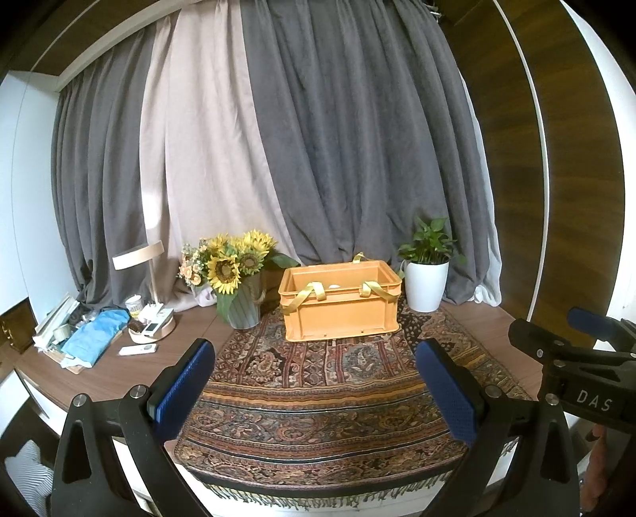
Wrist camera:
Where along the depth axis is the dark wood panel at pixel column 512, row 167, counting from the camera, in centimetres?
48.0 cm
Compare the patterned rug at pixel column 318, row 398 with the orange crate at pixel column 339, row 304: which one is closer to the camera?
The patterned rug
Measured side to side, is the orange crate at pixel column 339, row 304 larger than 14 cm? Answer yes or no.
Yes
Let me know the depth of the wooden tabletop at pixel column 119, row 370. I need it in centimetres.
47.8 cm
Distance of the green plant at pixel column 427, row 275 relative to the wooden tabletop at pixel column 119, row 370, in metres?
0.913 m
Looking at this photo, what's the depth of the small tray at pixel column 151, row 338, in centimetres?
60.2 cm
